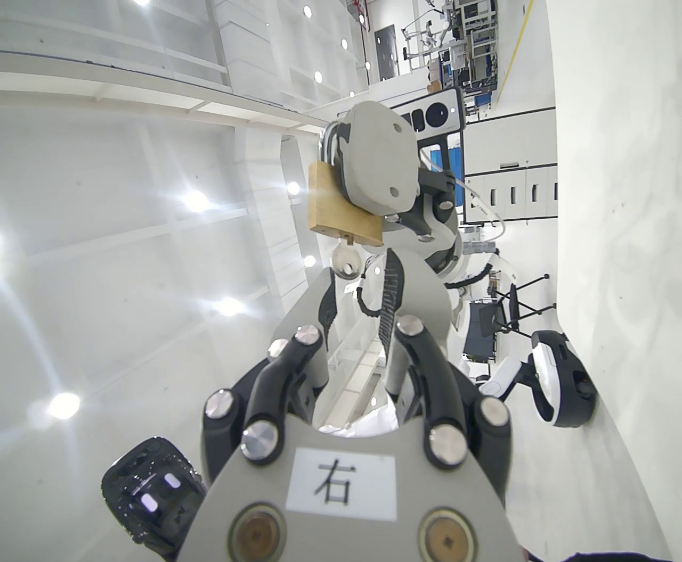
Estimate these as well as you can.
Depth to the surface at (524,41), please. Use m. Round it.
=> 2.88
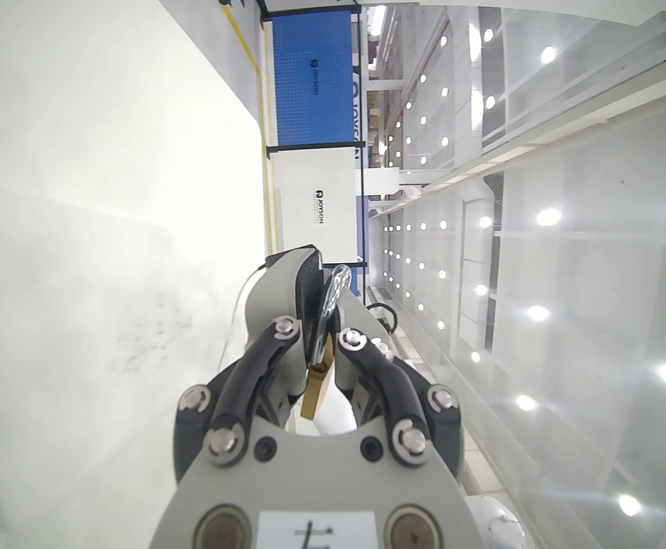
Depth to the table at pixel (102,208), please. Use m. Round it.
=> 0.18
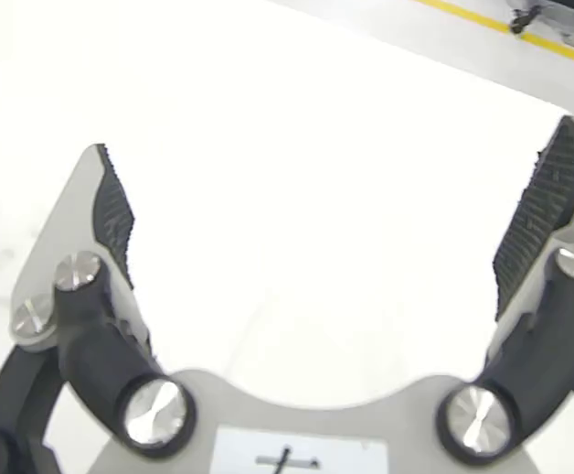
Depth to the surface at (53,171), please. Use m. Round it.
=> 0.29
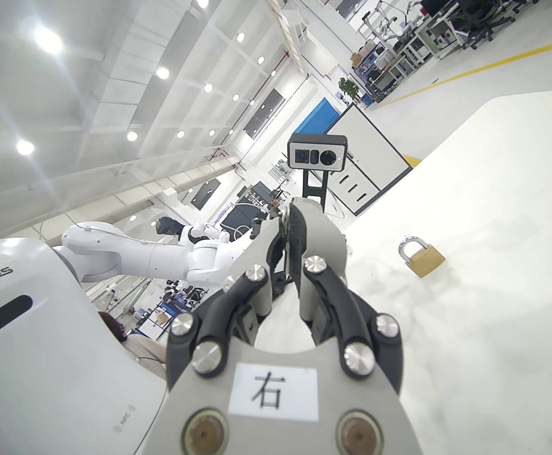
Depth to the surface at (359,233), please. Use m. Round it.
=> 0.54
